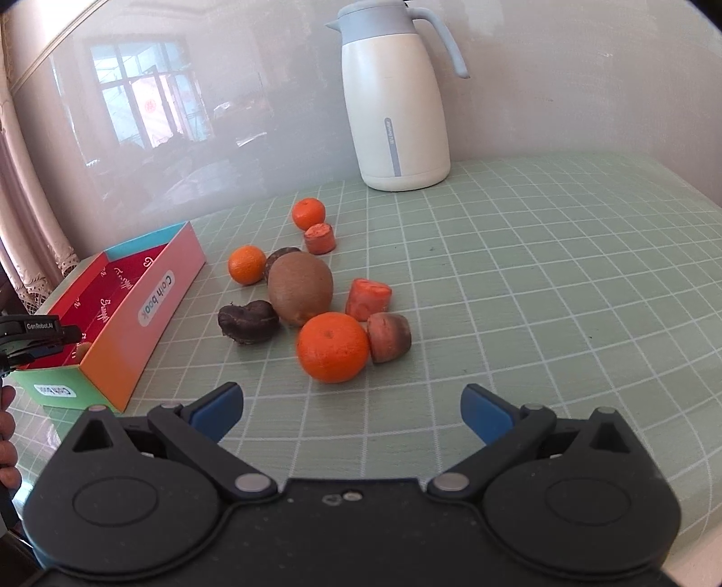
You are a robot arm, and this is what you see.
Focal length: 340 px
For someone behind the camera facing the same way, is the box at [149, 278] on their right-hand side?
No

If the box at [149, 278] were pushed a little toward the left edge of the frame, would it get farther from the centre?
Yes

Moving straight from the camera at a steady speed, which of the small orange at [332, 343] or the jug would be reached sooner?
The small orange

